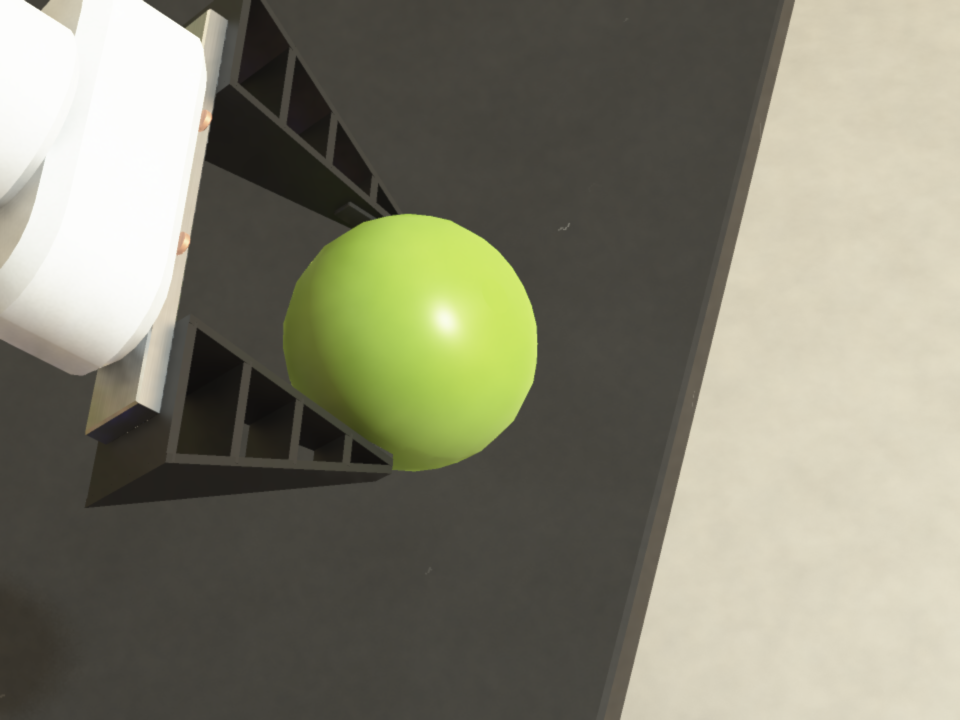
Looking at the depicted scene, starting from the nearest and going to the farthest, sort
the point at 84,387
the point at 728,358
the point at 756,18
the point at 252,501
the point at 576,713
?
the point at 576,713 < the point at 252,501 < the point at 84,387 < the point at 756,18 < the point at 728,358

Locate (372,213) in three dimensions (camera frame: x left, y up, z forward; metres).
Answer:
(0.026, 0.036, 0.432)

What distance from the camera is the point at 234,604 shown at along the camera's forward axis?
0.593 metres

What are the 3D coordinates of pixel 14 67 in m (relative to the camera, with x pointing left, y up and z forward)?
(0.090, 0.056, 0.339)

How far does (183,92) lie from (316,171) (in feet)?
0.168

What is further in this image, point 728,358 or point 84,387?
point 728,358

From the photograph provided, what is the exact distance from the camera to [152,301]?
13.80 inches

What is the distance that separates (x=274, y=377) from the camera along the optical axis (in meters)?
0.377

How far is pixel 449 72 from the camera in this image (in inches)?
31.74

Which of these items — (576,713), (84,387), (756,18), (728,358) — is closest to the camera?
(576,713)

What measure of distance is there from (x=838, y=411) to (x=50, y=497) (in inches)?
39.12

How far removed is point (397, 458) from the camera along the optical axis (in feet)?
1.335

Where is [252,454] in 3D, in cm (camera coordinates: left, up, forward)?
(5.0, -2.1, 38.4)

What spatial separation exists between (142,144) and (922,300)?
1331mm

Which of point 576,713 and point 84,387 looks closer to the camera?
point 576,713

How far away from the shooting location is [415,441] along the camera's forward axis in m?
0.400

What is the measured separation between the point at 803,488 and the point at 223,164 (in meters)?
1.100

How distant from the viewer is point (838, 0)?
197.0 centimetres

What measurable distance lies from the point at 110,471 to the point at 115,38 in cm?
9.1

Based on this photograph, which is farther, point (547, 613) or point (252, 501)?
point (252, 501)

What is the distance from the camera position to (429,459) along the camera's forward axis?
0.408 meters

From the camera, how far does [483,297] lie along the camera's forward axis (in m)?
0.401

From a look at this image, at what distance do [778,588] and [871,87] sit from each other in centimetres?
67.8
